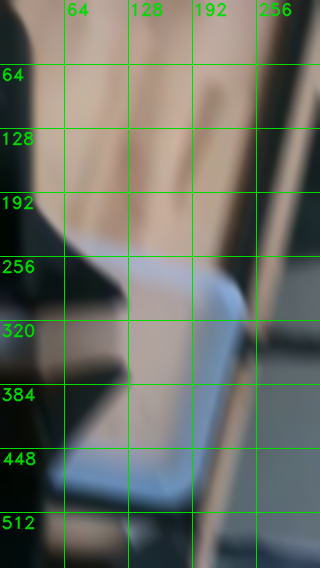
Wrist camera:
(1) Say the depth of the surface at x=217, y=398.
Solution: roughly 22 cm
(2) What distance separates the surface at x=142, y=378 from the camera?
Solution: roughly 26 cm
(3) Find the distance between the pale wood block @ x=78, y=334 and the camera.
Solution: roughly 8 cm
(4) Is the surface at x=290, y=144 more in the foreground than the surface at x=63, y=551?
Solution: no
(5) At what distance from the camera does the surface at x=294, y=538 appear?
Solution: roughly 118 cm
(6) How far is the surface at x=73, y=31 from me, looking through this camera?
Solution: roughly 27 cm
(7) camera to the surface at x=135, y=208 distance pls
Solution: roughly 27 cm
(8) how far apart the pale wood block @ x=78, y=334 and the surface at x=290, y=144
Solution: roughly 27 cm
